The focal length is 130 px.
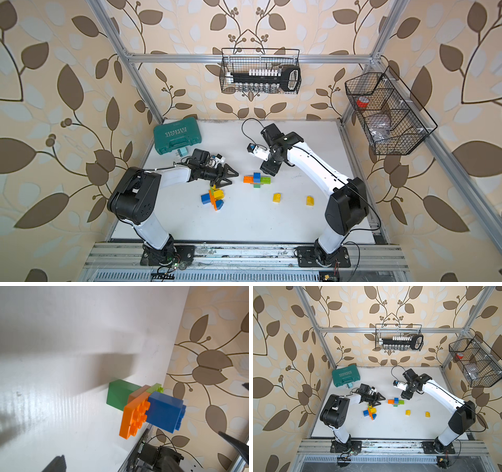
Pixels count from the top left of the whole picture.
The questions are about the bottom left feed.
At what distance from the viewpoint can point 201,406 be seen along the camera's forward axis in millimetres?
691

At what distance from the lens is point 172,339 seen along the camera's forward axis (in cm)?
52.5

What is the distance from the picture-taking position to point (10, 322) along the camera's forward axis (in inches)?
2.78

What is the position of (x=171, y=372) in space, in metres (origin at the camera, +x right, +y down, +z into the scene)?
(0.242, -0.029, 0.726)

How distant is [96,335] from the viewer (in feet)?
0.45

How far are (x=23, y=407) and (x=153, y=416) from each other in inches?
5.17

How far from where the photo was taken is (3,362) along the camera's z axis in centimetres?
7.2

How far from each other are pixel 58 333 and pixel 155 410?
126mm

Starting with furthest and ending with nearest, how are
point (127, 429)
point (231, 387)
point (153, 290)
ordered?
point (231, 387)
point (153, 290)
point (127, 429)

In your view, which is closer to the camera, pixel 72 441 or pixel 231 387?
pixel 72 441

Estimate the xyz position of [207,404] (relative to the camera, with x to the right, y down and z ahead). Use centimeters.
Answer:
(39.9, 11.7, 68.0)

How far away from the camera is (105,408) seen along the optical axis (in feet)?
0.64

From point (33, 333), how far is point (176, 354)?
700 millimetres

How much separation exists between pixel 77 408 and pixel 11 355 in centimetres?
7.9

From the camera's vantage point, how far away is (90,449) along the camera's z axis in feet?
0.61

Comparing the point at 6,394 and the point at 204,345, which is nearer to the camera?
the point at 6,394

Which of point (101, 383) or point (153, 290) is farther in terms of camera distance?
point (153, 290)

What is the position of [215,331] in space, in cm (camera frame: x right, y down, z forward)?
(38.7, -18.8, 62.2)

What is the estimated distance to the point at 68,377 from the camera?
118mm

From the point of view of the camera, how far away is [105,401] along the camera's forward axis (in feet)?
0.62

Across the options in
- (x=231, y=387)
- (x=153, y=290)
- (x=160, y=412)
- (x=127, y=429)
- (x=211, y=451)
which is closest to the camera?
(x=127, y=429)

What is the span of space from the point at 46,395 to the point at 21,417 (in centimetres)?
2.2

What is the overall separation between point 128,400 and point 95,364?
5.6 centimetres
